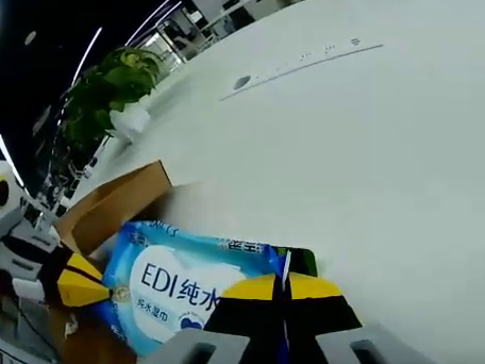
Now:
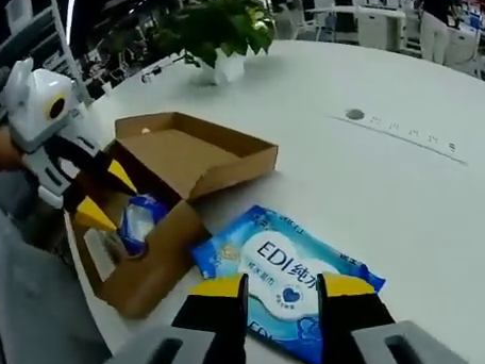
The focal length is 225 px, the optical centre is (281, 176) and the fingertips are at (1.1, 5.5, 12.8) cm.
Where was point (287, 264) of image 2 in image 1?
[173, 285]
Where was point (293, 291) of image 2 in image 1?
[190, 321]
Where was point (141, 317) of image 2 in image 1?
out of view
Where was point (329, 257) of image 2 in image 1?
[221, 254]
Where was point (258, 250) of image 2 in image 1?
[142, 279]
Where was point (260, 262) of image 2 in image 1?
[147, 294]
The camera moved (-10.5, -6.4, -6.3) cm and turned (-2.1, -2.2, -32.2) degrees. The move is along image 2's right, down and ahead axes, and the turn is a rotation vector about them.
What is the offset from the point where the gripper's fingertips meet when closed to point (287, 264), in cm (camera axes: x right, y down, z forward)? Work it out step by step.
Match in image 1: (173, 285)
Lens distortion: too large to triangulate
Depth ≈ 20.7 cm
Right of the camera ≈ 0.6 cm
Down from the camera ≈ 8.6 cm
From the fingertips = (right, down, depth) − fingertips = (0.6, 8.6, 20.7) − (1.1, 5.5, 12.8) = (-0.5, 3.1, 7.9) cm
Between the fingers? no
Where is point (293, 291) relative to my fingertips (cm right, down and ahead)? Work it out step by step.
Match in image 1: (190, 321)
Lens distortion: too large to triangulate
Depth ≈ 18.5 cm
Right of the camera ≈ 1.0 cm
Down from the camera ≈ 10.4 cm
From the fingertips = (right, down, depth) − fingertips = (1.0, 10.4, 18.5) − (1.1, 5.5, 12.8) = (-0.1, 4.9, 5.7) cm
Between the fingers? no
